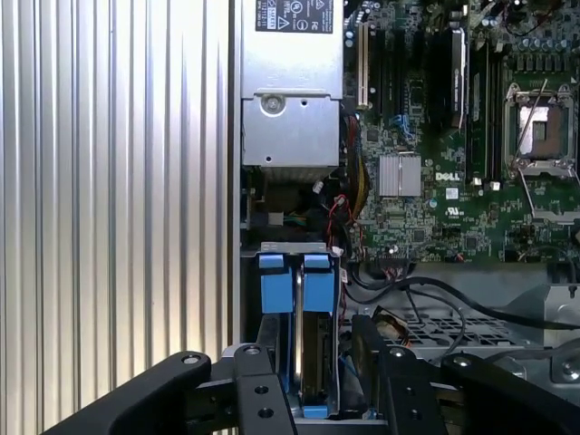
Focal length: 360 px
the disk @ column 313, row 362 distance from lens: 9.9 in
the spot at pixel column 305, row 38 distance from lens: 9.1 in
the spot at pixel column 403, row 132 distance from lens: 14.9 in
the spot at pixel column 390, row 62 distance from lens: 14.9 in
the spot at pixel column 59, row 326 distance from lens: 15.5 in
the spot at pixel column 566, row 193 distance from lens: 15.3 in
